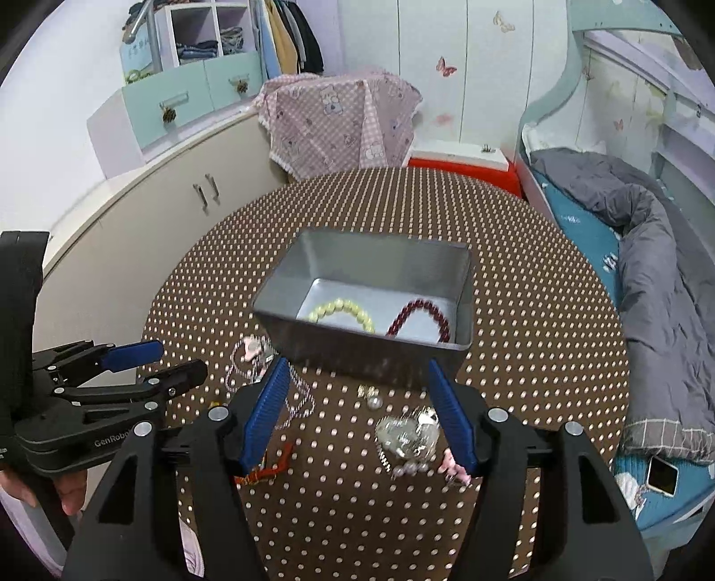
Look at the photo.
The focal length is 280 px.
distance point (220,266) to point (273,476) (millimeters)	250
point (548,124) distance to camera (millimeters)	1117
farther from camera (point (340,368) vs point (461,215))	point (461,215)
